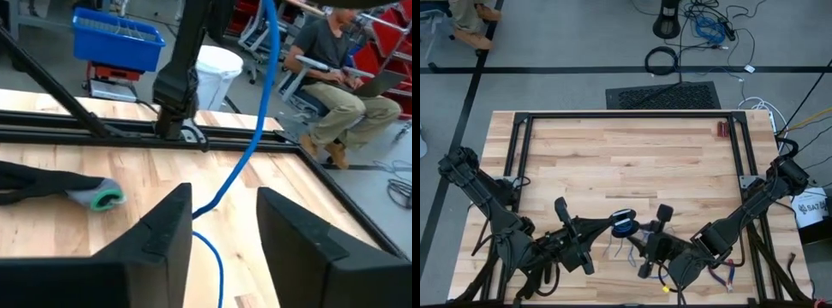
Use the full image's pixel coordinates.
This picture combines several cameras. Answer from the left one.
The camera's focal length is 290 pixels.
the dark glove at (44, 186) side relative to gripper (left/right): left
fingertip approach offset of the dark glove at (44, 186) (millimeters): 268
